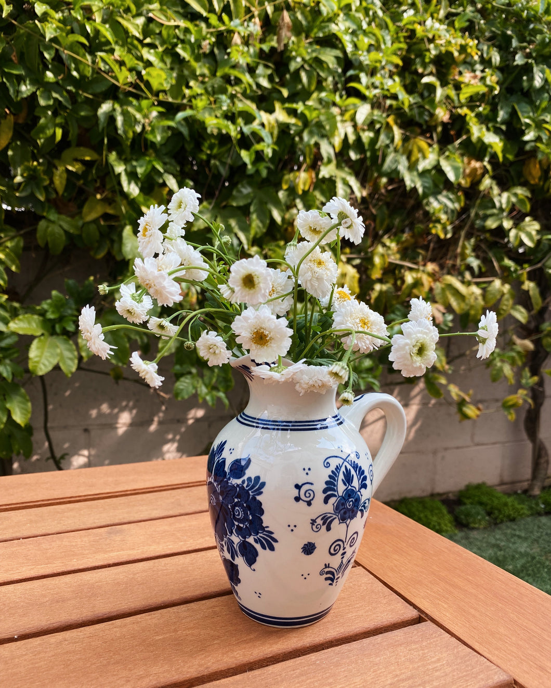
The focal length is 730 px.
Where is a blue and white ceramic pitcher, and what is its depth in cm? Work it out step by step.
Position in the image: (293, 494)
Edges: (269, 624), (314, 392)
Apparent size = sqrt((314 - 269)**2 + (624 - 392)**2) = 236 px
Physical size ~ 20.1 cm
Depth = focal length * physical size / apparent size = 730 * 20.1 / 236 = 62.2 cm
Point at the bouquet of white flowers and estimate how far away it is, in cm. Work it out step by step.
Position in the image: (265, 301)
Edges: (100, 288), (492, 343)
Apparent size = sqrt((492 - 100)**2 + (343 - 288)**2) = 396 px
Physical size ~ 32.5 cm
Depth = focal length * physical size / apparent size = 730 * 32.5 / 396 = 59.9 cm
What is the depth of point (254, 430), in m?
0.628
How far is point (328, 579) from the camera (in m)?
0.624
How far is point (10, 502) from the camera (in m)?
0.889
